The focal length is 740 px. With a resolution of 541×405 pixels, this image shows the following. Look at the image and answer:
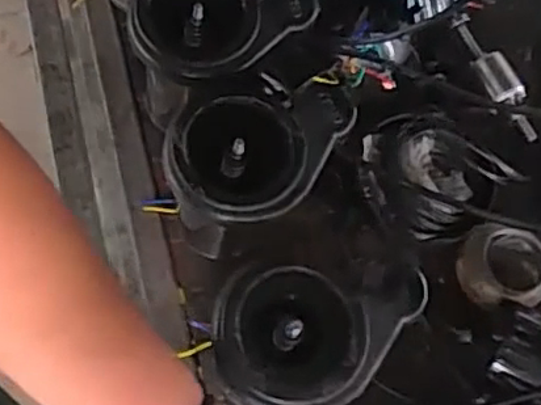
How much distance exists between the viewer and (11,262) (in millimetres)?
350

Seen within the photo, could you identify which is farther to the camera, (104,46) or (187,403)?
(104,46)

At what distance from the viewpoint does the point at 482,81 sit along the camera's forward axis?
85.1 cm

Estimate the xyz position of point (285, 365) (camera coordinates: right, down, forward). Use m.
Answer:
(0.011, 0.124, 0.580)

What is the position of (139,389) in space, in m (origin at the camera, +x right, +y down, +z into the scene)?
(-0.061, 0.087, 0.350)

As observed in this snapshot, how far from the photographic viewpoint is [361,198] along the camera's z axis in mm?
775

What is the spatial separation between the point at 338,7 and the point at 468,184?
0.844ft

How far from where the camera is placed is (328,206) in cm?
78.6

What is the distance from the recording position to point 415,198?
76.1 cm

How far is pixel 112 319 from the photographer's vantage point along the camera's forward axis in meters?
0.36

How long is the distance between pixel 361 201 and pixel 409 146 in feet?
0.25

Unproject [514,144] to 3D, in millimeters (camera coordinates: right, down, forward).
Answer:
(272, -66, 831)

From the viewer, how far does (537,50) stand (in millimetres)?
891

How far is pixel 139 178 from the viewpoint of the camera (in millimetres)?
785

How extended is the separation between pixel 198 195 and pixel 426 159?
0.954ft

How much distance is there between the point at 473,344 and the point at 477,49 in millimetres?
335

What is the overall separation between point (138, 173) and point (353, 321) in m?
0.32

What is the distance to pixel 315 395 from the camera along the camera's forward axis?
0.54m

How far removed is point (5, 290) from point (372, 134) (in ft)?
1.62
